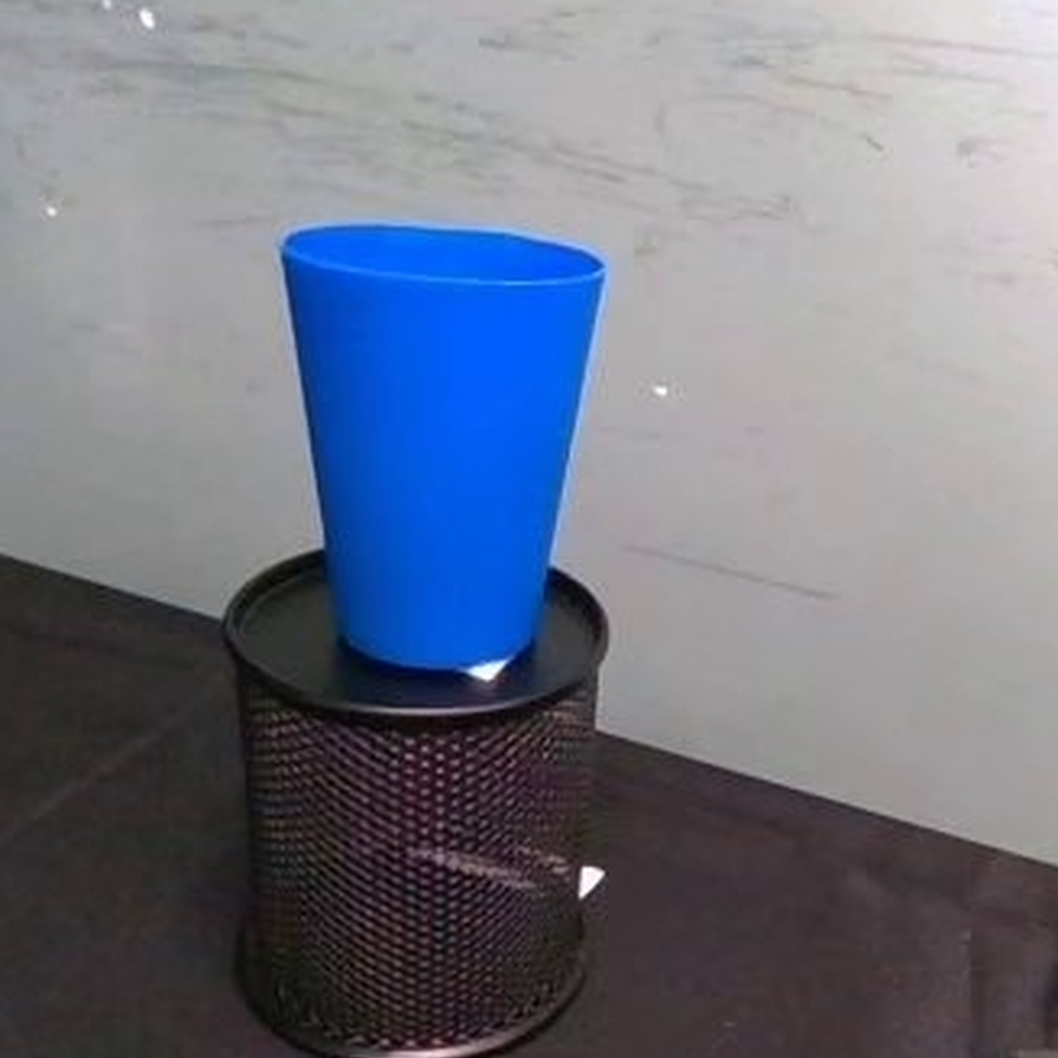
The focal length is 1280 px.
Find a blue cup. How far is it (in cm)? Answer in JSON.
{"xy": [441, 338], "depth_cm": 22.6}
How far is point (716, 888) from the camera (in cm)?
36.8
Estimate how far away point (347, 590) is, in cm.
26.3
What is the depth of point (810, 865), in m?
0.382
